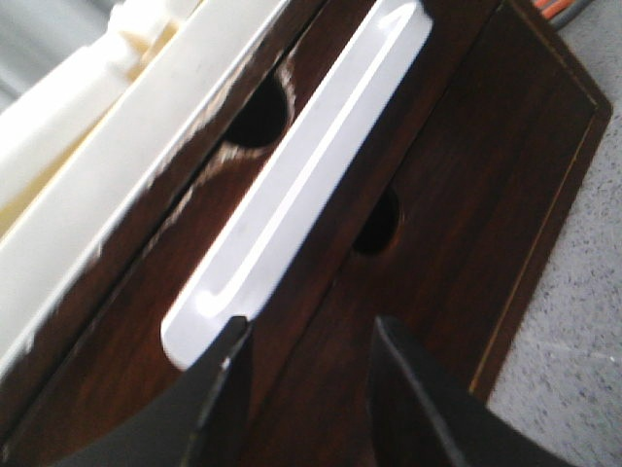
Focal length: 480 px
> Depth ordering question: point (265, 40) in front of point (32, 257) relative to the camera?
no
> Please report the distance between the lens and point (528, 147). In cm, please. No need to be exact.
28cm
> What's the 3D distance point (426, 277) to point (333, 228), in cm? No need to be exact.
6cm
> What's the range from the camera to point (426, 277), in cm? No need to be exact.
24cm
